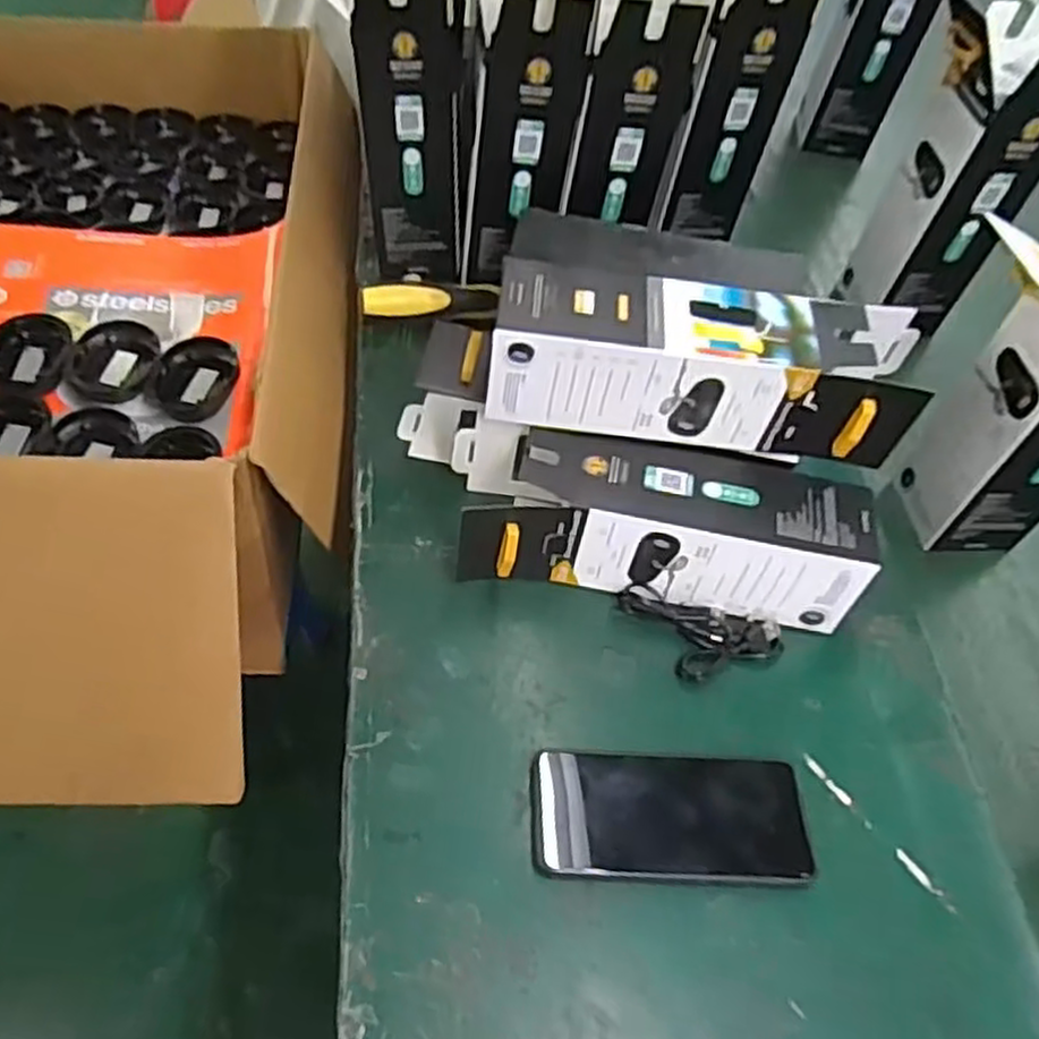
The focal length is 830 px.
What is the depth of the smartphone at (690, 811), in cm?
49.5
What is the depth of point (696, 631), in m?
0.55
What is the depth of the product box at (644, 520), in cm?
57.1
